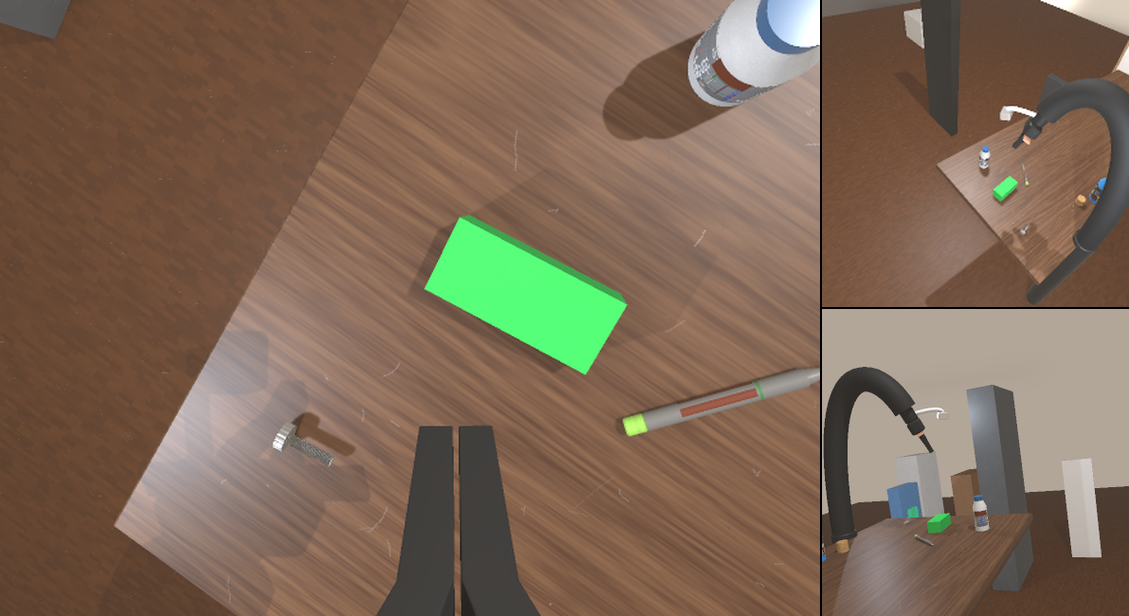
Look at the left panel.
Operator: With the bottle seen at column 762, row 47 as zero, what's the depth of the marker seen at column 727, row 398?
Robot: approximately 105 mm
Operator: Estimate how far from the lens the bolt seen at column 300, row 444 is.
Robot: approximately 410 mm
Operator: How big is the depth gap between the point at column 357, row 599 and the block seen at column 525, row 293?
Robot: approximately 108 mm
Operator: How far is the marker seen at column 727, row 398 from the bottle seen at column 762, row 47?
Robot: approximately 195 mm
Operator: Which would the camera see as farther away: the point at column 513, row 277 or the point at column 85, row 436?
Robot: the point at column 85, row 436
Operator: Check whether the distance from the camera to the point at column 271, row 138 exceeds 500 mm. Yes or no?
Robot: yes
